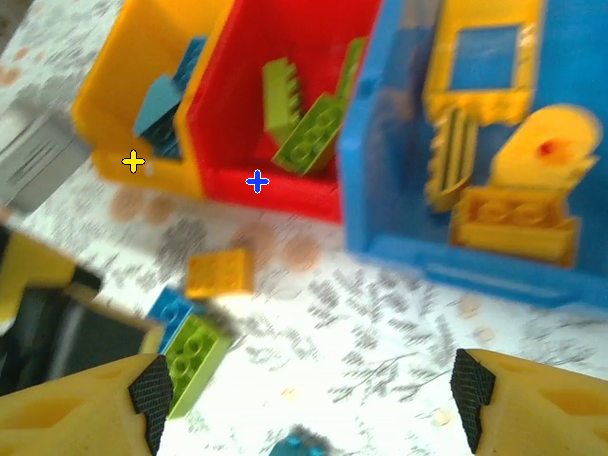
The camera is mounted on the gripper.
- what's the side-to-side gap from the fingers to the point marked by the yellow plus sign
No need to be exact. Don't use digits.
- Fourteen centimetres to the left.
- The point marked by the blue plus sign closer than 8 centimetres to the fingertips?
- No.
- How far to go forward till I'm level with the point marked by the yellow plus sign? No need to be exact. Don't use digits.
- Twenty-three centimetres.
